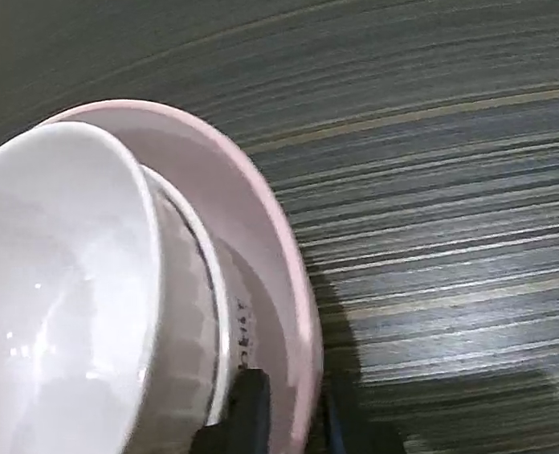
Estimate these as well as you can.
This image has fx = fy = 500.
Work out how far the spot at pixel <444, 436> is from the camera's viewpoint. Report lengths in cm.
15.0cm
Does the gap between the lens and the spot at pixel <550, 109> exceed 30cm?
no
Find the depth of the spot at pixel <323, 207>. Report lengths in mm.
191mm
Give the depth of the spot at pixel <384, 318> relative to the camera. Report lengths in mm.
170mm
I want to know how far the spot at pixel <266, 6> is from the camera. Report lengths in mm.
236mm
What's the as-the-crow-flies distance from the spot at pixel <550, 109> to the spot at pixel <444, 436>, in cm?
13.1cm
